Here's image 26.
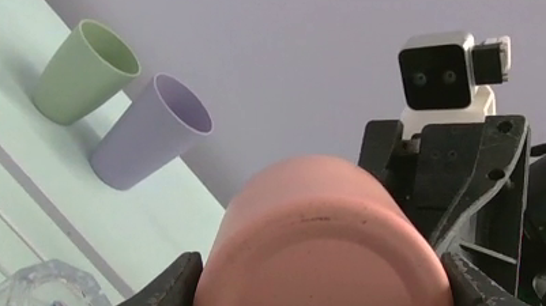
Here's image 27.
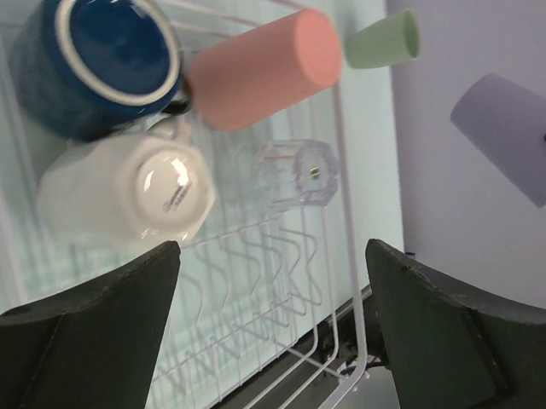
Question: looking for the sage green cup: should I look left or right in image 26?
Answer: Left.

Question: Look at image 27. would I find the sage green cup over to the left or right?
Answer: Right.

